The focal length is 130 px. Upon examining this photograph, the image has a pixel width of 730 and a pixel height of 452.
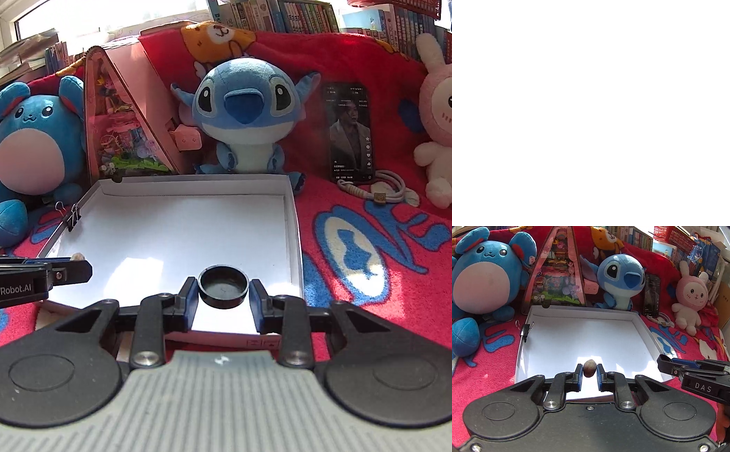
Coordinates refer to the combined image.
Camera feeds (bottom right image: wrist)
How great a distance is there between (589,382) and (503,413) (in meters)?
0.185

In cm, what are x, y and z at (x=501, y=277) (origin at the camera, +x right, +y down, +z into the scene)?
(-18.5, -12.1, 20.4)

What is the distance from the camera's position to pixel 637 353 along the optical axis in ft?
0.979

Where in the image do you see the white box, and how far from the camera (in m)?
[641, 328], 0.349 m

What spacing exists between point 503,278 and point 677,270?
2.006 ft

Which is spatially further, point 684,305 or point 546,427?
point 684,305

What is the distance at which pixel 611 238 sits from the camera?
0.312 metres

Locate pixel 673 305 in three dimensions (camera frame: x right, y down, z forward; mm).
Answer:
(362, -132, 468)

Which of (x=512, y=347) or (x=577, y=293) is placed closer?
(x=512, y=347)

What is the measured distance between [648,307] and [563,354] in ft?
1.193

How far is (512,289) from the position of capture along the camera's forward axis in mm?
242

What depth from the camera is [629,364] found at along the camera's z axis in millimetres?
270

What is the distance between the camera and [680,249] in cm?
37.2

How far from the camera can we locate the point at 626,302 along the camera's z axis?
1.184 ft

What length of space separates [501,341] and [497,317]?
0.248 feet

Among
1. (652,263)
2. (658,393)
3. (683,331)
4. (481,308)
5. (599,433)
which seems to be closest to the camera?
(599,433)

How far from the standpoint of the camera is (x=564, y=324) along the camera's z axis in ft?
1.018

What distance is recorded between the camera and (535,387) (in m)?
0.075
